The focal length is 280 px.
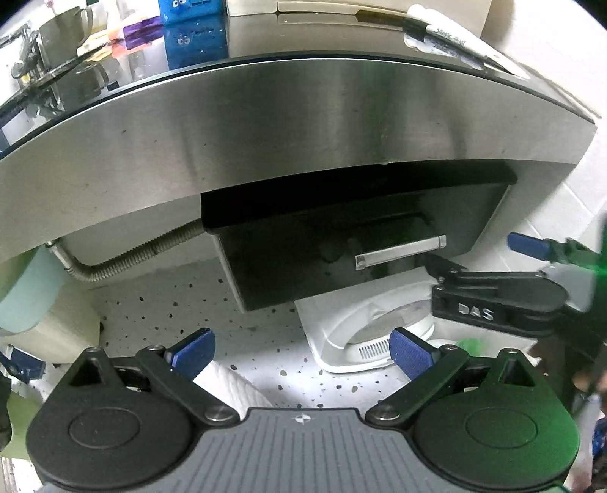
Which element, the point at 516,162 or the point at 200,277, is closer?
the point at 516,162

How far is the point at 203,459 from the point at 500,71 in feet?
0.921

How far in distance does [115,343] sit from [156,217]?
464mm

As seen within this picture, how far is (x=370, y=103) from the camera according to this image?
127mm

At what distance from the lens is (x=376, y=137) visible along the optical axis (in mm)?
148

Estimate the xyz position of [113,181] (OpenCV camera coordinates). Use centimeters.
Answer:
(-10.0, -4.3, 11.8)

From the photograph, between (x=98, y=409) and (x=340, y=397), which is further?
(x=340, y=397)

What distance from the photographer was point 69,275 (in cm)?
44.9

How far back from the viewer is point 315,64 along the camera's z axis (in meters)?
0.103

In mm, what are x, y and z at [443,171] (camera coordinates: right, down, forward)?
(181, -122, 326)

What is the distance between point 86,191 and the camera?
11.5 cm

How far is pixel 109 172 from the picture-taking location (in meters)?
0.113

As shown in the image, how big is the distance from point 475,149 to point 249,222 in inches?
8.50

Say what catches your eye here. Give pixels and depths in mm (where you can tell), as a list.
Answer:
- silver bar handle (400, 251): 356 mm
- blue box (189, 22)
- marker (455, 36)
- black drawer (303, 261): 352 mm
- speckled floor (189, 303): 865 mm
- white appliance (364, 334)

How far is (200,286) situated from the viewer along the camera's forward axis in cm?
90.0

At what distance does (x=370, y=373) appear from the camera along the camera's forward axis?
0.740m

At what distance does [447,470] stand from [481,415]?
22 millimetres
